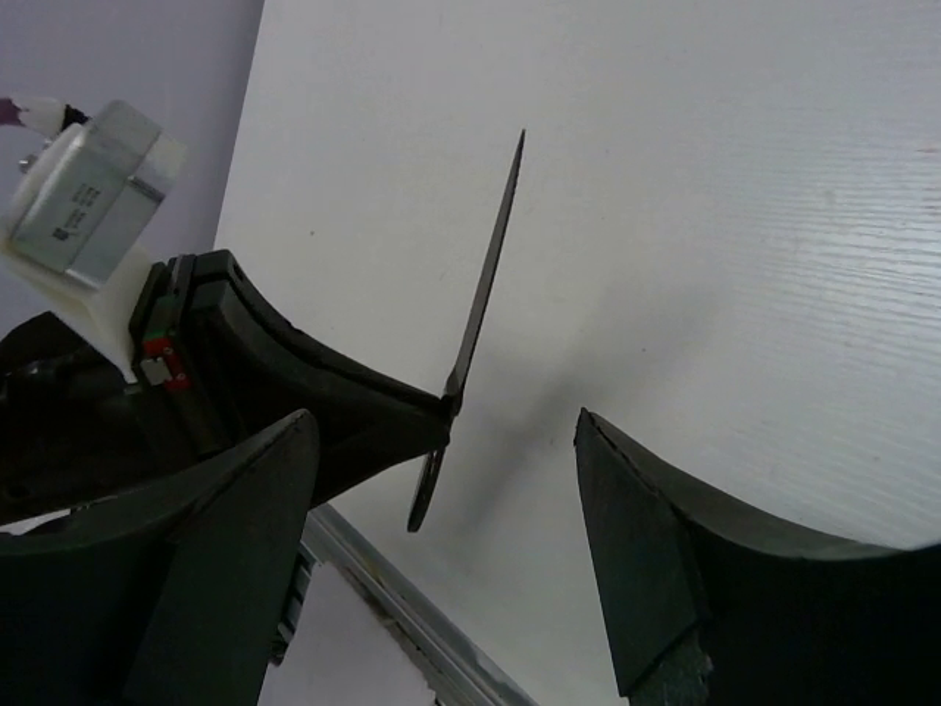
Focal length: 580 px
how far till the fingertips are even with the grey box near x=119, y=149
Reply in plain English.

About 52mm along the axis.

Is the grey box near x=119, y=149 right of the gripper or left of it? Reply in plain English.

Left for the grey box near x=119, y=149.

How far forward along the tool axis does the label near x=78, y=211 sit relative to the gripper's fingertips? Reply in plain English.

Roughly 39mm.

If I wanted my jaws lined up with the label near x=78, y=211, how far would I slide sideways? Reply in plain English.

For the label near x=78, y=211: 94mm left.

